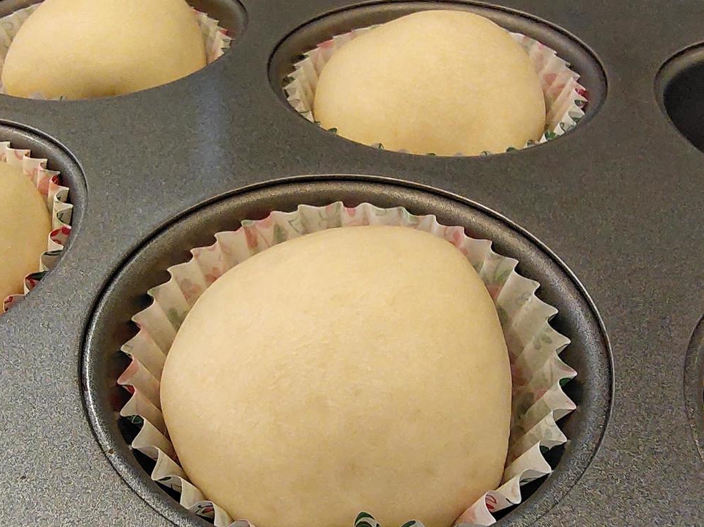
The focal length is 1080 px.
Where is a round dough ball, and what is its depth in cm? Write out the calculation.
Location: (344, 383)
Edge pixels: (164, 411), (506, 361)
Size in pixels = sqrt((506 - 164)^2 + (411 - 361)^2) = 346 px
Actual size: about 4.6 cm
Distance = focal length * actual size / size in pixels = 1080 * 4.6 / 346 = 14.4 cm
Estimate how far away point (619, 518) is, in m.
0.127
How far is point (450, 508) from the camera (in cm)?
14.2
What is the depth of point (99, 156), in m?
0.181
